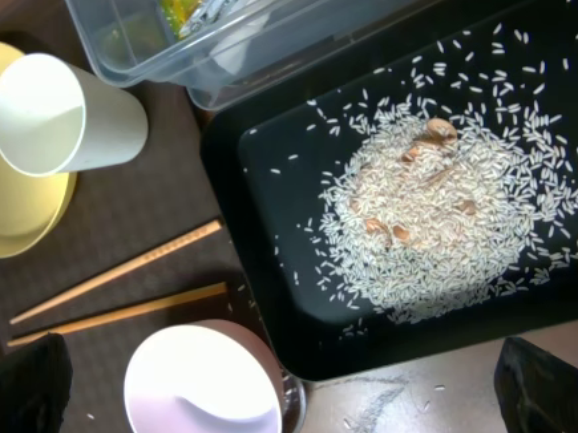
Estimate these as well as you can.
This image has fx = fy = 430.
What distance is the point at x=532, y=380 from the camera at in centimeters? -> Approx. 8cm
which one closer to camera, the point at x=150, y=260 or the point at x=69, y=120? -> The point at x=69, y=120
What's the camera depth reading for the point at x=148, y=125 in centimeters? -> Approx. 34cm
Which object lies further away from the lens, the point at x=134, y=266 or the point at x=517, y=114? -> The point at x=134, y=266
